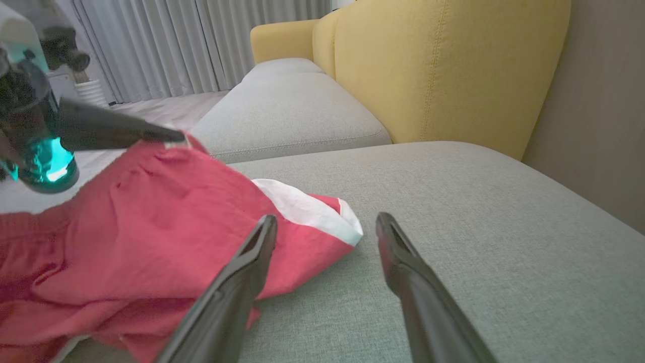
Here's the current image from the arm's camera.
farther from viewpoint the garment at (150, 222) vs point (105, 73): Point (105, 73)
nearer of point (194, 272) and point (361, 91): Point (194, 272)
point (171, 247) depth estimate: 6.2 inches
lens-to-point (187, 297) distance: 5.8 inches
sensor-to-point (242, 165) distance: 15.3 inches
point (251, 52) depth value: 122.8 inches
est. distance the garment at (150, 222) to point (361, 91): 35.1 inches
